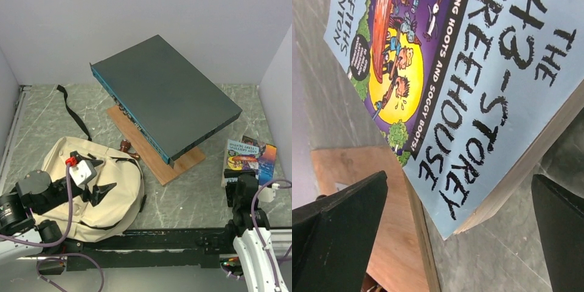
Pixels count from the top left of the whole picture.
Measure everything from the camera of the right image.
Quick sanity check: is the paperback book at (479, 91) closer than 10 centimeters to the end effector tips? True or false?
Answer: True.
